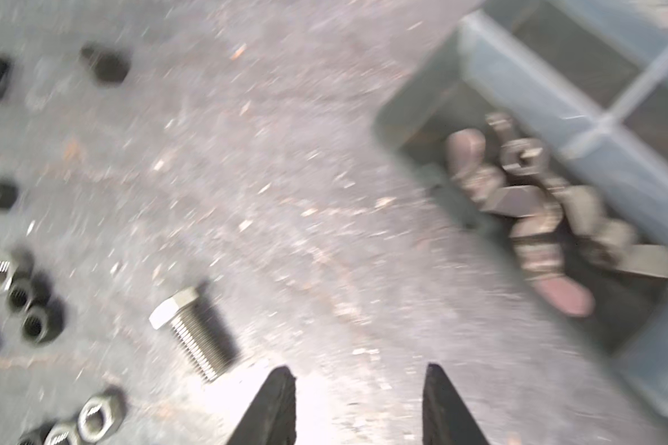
**Holding the silver nut at (102,411) still, which way must the gripper be shifted, right or left as the camera sees it, to end up at the silver nut at (102,411)?**
left

**As a diptych made by cutting this image in two, which panel omits the silver screw at (177,315), left or right?**
right

**Would it be wrong to say the silver nut at (102,411) is in the left half of the picture?**
no

**Ranked by vertical place in the image, with rank 1 nearest the top edge, which of the silver nut at (102,411) or the silver screw at (177,315) has the lower-numbered rank?**
the silver screw

**Should the gripper head right in the camera's view if it wants to get sideways closer to the silver screw at (177,315)?**
no

